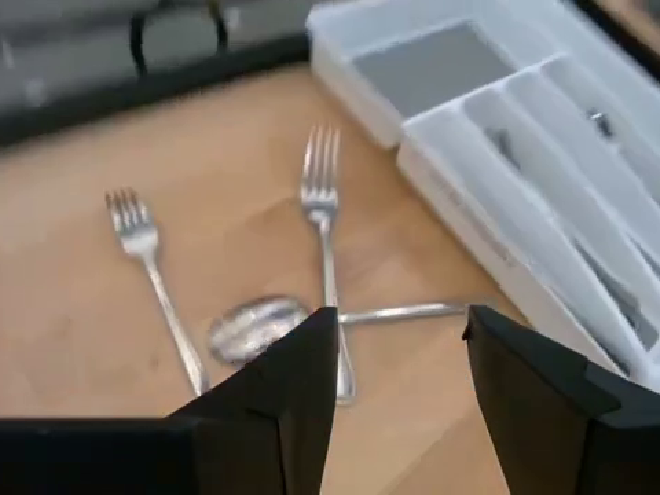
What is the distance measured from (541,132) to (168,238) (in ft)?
1.000

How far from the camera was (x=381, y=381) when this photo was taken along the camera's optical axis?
276 mm

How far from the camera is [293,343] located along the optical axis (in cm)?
8.3

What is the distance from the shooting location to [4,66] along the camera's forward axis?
31.0cm

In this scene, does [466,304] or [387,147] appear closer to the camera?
[466,304]

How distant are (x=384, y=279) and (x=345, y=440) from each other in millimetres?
109

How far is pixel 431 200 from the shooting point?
13.43 inches

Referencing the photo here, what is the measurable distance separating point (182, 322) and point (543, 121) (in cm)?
35.7

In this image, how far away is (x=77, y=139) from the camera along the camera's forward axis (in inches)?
12.07

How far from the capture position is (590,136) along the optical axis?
0.386 meters

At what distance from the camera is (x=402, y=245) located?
327 mm

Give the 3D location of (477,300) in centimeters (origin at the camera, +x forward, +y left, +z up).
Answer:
(32.0, -10.9, -3.9)

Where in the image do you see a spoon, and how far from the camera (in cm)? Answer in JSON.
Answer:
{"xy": [259, 326], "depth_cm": 26.7}

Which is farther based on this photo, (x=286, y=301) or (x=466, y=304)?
(x=466, y=304)

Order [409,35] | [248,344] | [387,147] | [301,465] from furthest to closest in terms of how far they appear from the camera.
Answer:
[409,35] → [387,147] → [248,344] → [301,465]

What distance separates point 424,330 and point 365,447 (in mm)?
86

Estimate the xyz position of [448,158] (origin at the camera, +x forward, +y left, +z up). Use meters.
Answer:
(0.357, -0.097, 0.072)

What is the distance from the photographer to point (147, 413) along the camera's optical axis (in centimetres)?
24.0
